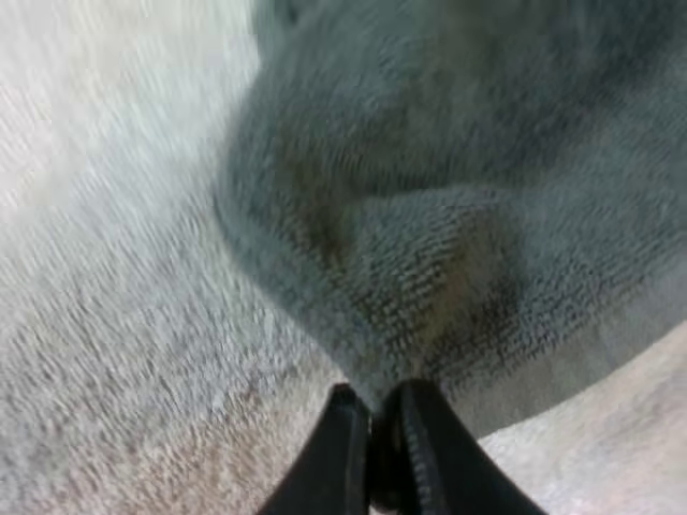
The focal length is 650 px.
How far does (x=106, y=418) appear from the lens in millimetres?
217

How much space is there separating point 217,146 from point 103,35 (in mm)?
54

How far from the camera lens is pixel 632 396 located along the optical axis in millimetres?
241

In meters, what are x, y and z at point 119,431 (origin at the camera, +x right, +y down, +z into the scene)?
(-0.079, 0.054, 0.217)

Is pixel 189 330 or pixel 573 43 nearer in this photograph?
pixel 573 43

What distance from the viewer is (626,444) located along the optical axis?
0.785 ft

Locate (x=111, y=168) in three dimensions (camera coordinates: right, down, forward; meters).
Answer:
(-0.085, -0.034, 0.226)

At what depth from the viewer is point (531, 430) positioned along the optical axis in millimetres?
236

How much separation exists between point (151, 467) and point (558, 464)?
0.462 ft

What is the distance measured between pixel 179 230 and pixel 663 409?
186 mm

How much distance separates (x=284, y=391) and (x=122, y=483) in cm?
6.0

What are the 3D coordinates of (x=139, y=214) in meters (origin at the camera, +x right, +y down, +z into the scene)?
(-0.075, -0.019, 0.225)

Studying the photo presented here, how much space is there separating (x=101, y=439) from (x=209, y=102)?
120 mm

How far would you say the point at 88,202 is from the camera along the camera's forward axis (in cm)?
22.4

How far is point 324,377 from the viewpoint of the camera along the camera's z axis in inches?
8.95

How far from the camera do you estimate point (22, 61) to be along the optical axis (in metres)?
0.225

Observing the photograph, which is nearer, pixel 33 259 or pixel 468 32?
pixel 468 32

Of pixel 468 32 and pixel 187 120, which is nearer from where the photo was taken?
pixel 468 32

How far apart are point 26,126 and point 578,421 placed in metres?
0.219

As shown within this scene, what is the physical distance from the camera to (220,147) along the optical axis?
0.229 meters

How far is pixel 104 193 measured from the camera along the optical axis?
0.225m
